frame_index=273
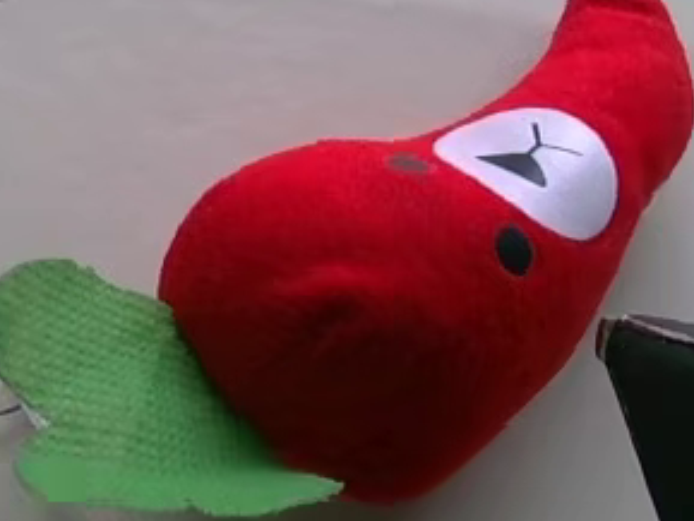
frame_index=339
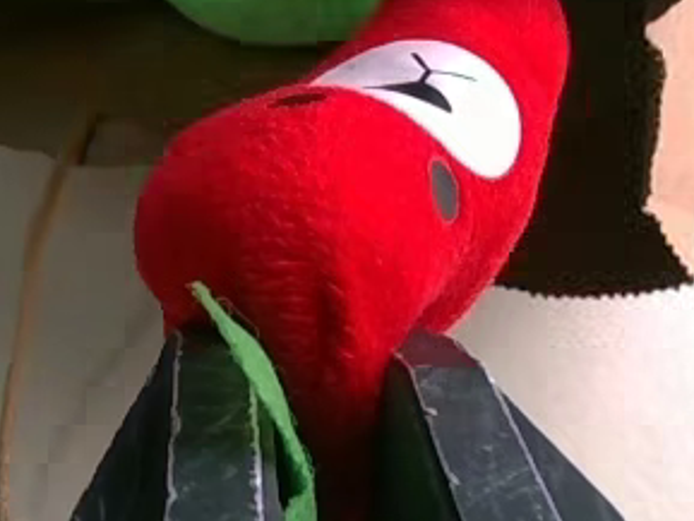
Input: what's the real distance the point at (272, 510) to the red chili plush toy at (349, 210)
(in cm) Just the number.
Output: 3.1
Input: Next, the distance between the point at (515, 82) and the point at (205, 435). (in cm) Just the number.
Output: 8.3
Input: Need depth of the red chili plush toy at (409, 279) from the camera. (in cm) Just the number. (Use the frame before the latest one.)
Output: 10.9
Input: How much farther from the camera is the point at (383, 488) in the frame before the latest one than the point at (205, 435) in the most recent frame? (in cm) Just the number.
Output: 4.7
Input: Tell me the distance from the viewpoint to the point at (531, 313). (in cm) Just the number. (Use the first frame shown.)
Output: 12.2
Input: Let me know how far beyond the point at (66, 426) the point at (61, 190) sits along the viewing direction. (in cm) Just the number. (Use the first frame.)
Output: 4.3
